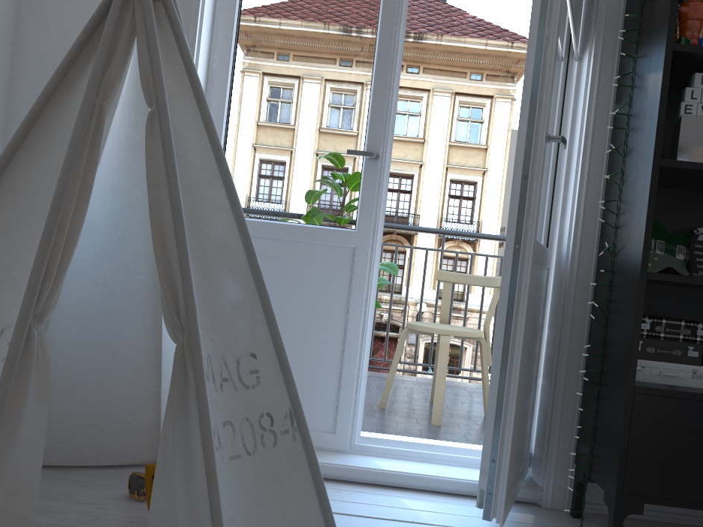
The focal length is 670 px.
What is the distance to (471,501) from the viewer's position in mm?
2108

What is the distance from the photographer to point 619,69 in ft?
6.92

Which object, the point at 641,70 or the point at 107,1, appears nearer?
the point at 107,1

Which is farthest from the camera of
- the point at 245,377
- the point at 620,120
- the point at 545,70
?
the point at 620,120

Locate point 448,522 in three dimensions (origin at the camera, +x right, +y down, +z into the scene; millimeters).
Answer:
(276, 741, 1899)

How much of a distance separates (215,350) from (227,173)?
41 cm

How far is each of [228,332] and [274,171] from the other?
0.99m

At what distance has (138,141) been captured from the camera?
1.67 m

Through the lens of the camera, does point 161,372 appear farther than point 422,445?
No

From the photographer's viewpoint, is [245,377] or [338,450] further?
[338,450]

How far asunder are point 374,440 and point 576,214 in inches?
40.4

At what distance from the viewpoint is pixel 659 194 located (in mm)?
2098

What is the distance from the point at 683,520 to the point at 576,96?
4.65 feet

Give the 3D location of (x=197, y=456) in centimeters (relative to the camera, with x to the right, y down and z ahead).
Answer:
(-29, 36, 125)

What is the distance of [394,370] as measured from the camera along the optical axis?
326 cm

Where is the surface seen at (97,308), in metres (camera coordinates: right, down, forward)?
(-0.70, 0.12, 1.82)

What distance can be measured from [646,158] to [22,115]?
1942 millimetres

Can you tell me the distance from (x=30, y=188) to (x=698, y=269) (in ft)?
6.00

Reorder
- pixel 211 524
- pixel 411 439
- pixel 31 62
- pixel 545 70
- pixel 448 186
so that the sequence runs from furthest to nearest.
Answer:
pixel 448 186 > pixel 411 439 > pixel 31 62 > pixel 545 70 > pixel 211 524

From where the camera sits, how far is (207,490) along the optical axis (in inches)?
47.8

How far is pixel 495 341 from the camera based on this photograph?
177cm

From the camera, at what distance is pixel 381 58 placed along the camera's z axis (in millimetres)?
2308

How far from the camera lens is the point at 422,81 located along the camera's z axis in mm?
24599
